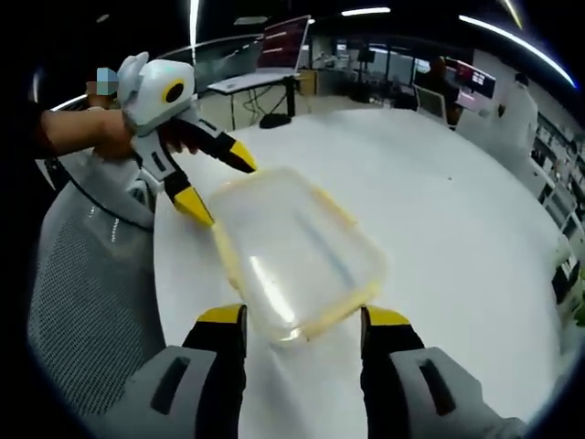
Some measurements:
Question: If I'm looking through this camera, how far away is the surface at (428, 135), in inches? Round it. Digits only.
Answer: 21

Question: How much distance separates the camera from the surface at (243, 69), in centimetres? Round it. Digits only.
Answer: 341

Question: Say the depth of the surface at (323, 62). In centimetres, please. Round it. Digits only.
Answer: 374

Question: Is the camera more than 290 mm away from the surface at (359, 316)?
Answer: no

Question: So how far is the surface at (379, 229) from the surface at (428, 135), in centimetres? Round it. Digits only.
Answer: 56

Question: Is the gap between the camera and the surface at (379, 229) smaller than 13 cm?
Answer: no

